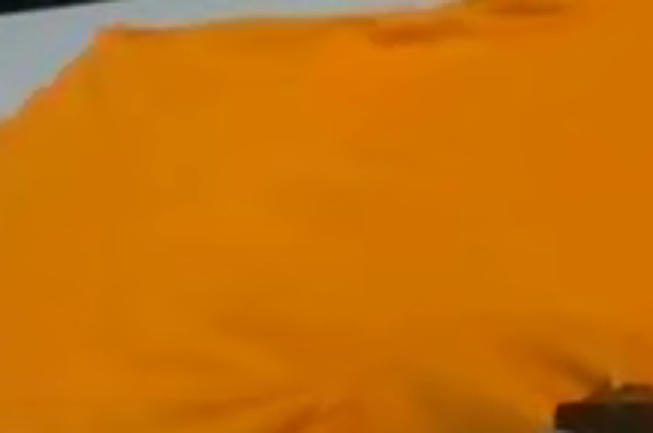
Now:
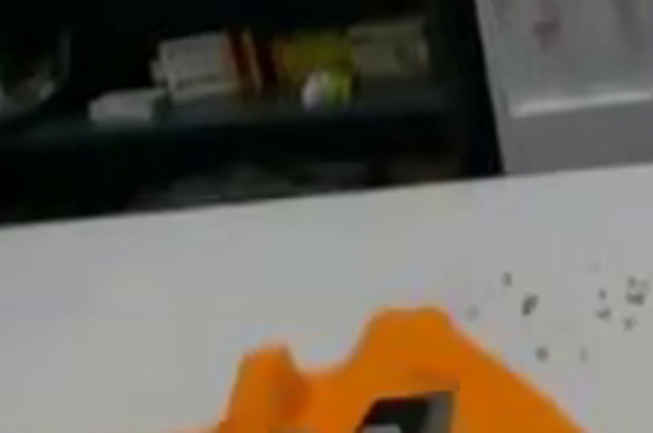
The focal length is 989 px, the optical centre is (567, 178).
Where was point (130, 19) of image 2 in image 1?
out of view
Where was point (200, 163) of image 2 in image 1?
hidden
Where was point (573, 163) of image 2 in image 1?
out of view
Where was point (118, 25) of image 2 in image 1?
out of view
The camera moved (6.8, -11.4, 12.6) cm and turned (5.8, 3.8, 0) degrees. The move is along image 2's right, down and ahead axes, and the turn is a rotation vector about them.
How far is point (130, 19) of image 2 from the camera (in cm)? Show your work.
In image 1: out of view, so can't triangulate
Depth: about 197.9 cm
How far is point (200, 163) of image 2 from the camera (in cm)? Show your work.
In image 1: hidden, so can't triangulate
Depth: about 205.1 cm
